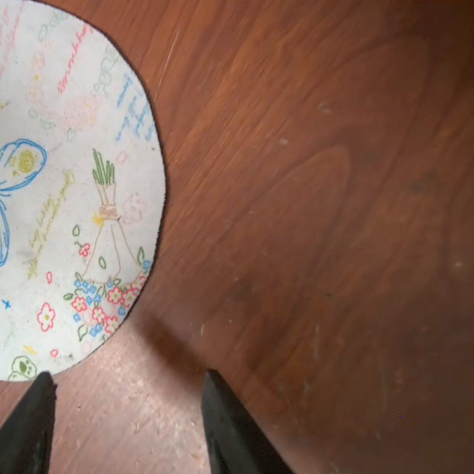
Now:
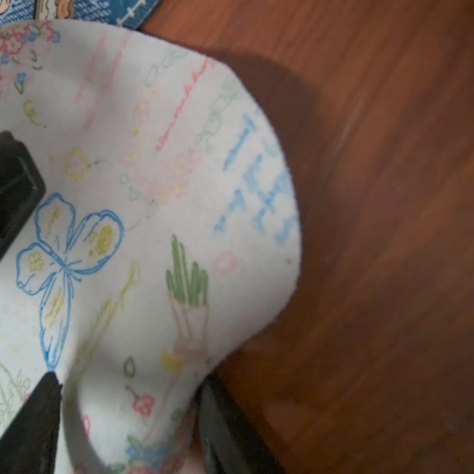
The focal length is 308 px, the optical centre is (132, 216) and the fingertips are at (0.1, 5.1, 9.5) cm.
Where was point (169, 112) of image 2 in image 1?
[63, 62]
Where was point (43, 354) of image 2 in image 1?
out of view
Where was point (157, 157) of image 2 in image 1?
[61, 97]
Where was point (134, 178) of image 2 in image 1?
[42, 113]
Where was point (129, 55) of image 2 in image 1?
[24, 18]
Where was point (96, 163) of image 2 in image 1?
[7, 104]
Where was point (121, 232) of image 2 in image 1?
[43, 153]
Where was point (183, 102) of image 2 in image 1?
[74, 56]
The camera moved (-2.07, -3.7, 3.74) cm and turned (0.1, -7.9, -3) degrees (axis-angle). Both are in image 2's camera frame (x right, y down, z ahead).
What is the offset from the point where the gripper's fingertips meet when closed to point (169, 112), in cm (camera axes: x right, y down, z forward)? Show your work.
Match in image 1: (63, 62)
Lens distortion: small, but non-square pixels can throw off triangulation
Depth by eye ≈ 9.4 cm
Right of the camera ≈ 1.1 cm
Down from the camera ≈ -3.0 cm
Offset = (right, down, depth) - fingertips = (1.1, -3.0, 9.4) - (0.1, 5.1, 9.5) = (1.0, -8.1, -0.1) cm
If I closed now, would that point be between the fingertips? no
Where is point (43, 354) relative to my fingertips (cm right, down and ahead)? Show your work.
Match in image 1: out of view, so can't triangulate
Depth by eye ≈ 11.2 cm
Right of the camera ≈ -3.2 cm
Down from the camera ≈ 4.7 cm
Offset = (right, down, depth) - fingertips = (-3.2, 4.7, 11.2) - (0.1, 5.1, 9.5) = (-3.3, -0.4, 1.7) cm
If I closed now, would that point be between the fingertips? no
